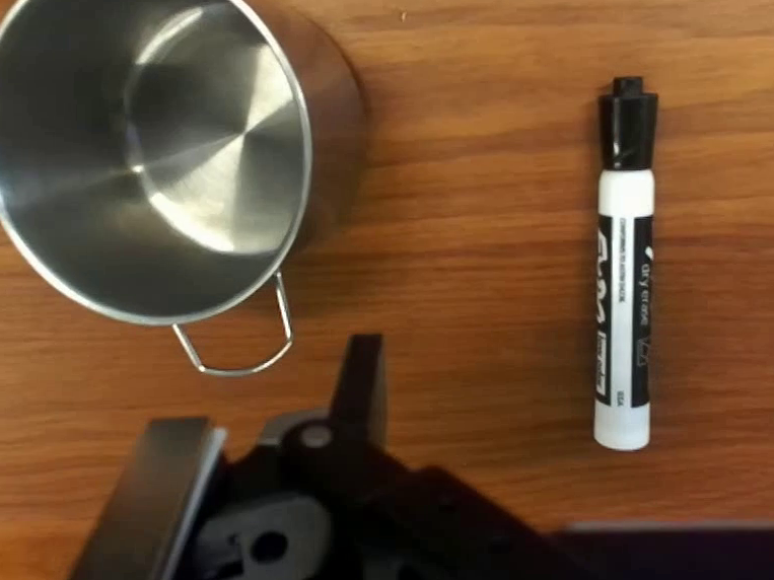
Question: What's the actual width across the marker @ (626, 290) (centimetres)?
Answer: Approximately 1.9cm.

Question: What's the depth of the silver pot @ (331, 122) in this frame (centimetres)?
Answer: Close to 21.9cm.

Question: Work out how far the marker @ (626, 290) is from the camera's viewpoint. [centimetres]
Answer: 25.8cm, roughly.

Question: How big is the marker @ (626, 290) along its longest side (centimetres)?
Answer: Looks like 13.3cm.

